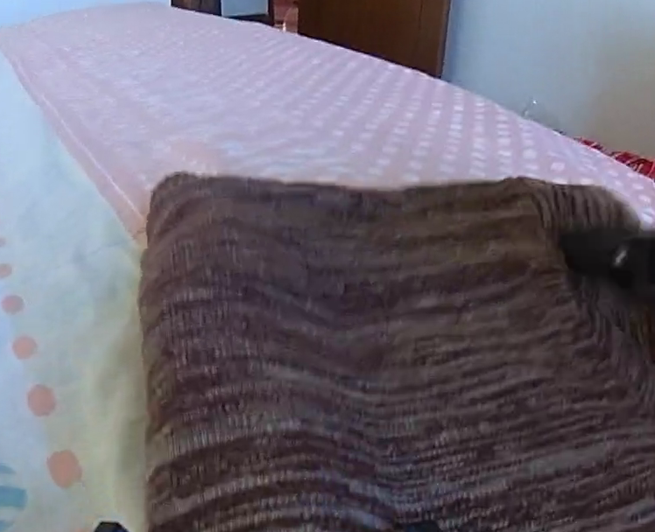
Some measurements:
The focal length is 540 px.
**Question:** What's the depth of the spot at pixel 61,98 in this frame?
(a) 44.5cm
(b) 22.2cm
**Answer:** a

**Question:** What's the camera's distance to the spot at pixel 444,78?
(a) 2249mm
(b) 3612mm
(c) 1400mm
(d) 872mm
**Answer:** a

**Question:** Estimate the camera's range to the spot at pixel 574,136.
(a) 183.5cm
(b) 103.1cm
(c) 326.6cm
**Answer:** a

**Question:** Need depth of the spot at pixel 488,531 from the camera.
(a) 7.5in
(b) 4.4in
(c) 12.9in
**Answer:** b

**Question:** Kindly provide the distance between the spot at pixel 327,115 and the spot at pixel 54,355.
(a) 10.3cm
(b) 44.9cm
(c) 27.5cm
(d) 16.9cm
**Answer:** c

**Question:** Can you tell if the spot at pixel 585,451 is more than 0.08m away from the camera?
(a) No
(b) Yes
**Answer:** b

